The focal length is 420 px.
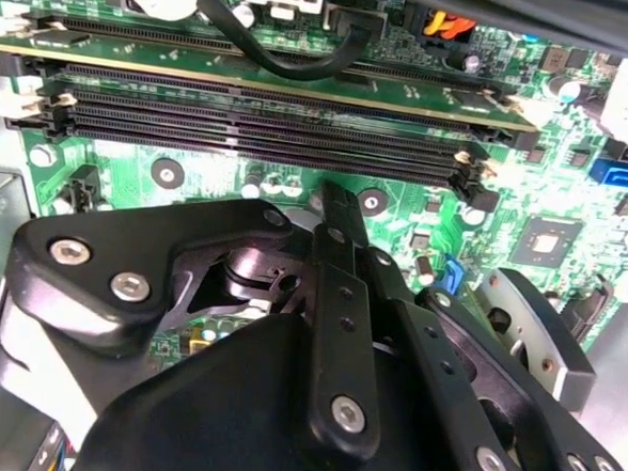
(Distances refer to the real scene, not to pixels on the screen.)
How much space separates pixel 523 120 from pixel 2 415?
217mm

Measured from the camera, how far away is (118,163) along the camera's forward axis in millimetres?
148

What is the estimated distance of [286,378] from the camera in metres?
0.074

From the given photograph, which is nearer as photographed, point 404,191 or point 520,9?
point 520,9

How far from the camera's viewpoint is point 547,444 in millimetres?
85

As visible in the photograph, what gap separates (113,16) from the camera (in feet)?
0.400

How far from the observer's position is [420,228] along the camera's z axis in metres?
0.164

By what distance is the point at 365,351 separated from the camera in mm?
78

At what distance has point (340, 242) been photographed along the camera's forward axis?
0.388 ft

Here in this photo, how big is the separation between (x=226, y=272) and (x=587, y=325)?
152mm

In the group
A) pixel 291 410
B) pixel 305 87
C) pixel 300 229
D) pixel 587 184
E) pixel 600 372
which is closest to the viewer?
pixel 291 410

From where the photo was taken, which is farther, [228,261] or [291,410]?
[228,261]

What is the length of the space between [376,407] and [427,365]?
20 mm

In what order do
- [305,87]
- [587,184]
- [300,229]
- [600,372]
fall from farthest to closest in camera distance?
[600,372] → [587,184] → [300,229] → [305,87]

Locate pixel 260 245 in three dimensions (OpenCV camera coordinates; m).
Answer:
(-0.013, 0.002, 0.106)

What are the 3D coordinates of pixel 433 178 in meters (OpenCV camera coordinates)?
(0.041, -0.020, 0.147)

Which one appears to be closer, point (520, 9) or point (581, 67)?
point (520, 9)

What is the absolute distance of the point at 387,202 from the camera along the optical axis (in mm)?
157

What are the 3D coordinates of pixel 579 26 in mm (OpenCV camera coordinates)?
(43, -34, 69)

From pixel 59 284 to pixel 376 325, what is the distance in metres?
0.071

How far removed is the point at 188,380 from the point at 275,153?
0.303 feet

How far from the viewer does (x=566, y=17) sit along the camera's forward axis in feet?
0.224

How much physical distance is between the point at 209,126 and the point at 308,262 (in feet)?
0.198
